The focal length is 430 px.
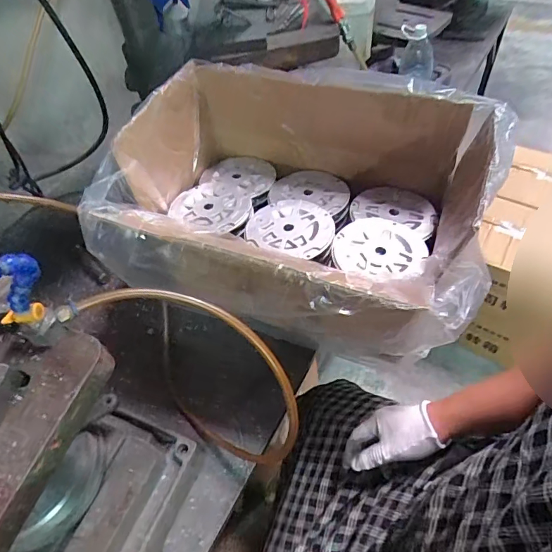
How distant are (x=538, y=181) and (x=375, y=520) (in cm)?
110.3

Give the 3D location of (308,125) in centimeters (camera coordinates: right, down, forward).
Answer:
(5.2, -24.2, 69.7)

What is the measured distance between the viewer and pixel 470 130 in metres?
0.58

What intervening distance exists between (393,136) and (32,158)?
98.7cm

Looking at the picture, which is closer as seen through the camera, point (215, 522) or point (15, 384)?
point (15, 384)

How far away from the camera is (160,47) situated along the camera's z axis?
2.777 feet

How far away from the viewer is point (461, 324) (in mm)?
466

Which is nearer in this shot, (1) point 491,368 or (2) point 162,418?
(2) point 162,418

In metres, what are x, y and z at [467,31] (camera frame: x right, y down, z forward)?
(0.680, -0.871, 1.539)

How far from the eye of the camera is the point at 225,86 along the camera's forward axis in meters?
0.71

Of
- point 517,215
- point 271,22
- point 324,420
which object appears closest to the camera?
point 324,420

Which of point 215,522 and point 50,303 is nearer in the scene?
point 215,522

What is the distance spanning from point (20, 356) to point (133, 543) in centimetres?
32.4

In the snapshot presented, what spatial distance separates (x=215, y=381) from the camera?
74.2cm

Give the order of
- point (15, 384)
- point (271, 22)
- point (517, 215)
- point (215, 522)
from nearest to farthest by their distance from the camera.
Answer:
point (15, 384), point (215, 522), point (271, 22), point (517, 215)

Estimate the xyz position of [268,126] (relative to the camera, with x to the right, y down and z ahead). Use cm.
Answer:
(-1.3, -25.3, 73.1)

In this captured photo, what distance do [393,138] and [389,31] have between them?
906mm

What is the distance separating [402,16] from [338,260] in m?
1.15

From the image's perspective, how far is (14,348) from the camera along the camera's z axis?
43.6cm

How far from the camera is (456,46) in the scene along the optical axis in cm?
150.5

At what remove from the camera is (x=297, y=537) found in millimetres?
601

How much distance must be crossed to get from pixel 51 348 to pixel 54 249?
704 millimetres

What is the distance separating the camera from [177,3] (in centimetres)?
89.4
